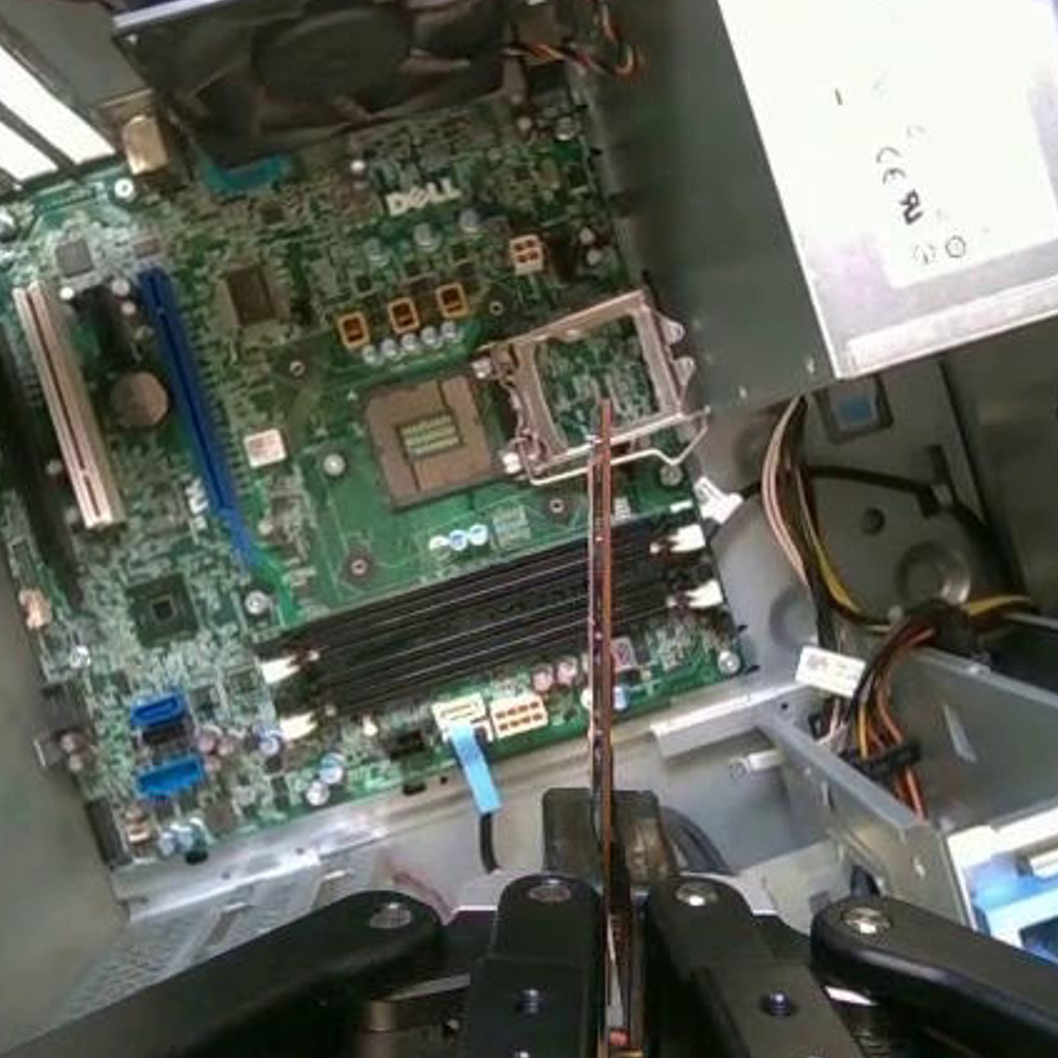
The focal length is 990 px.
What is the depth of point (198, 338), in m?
0.353
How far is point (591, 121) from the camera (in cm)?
35.8
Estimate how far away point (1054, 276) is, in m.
0.223
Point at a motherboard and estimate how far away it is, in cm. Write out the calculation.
Location: (276, 406)
Edge pixels: (5, 551), (687, 373)
Apparent size = sqrt((687 - 5)**2 + (551 - 373)**2) = 705 px
Actual size ~ 24.9 cm
Depth = focal length * actual size / apparent size = 990 * 24.9 / 705 = 35.0 cm
